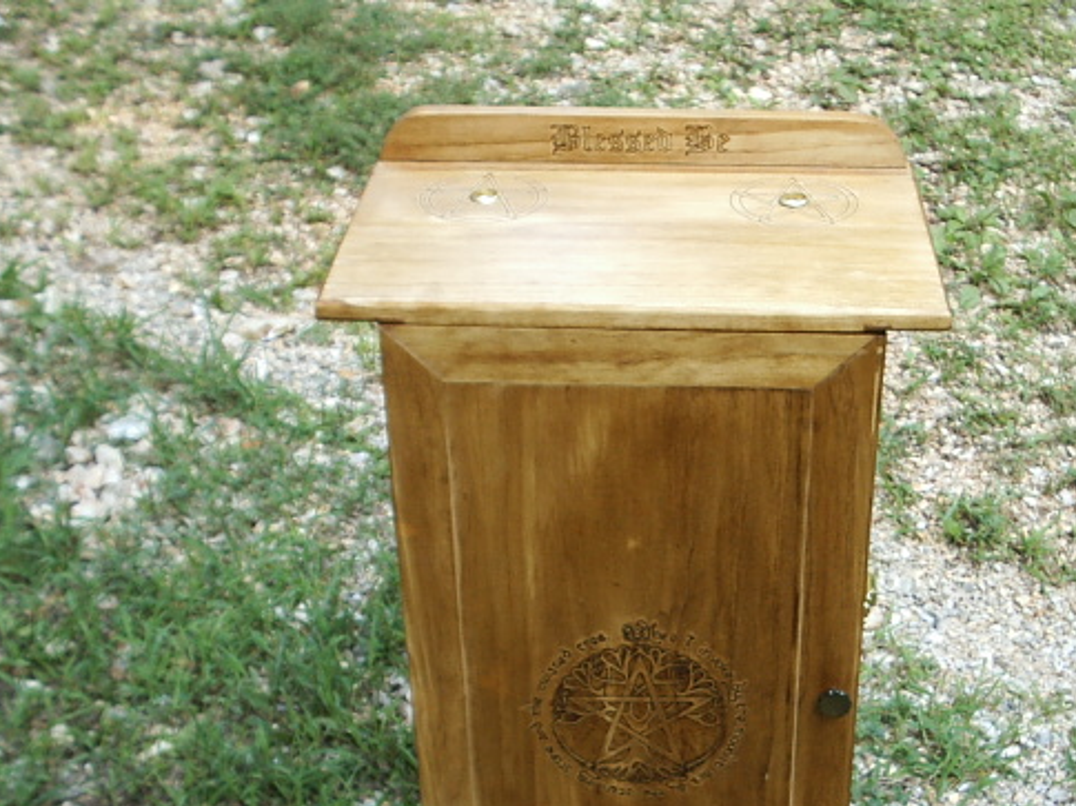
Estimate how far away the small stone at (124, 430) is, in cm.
338.1
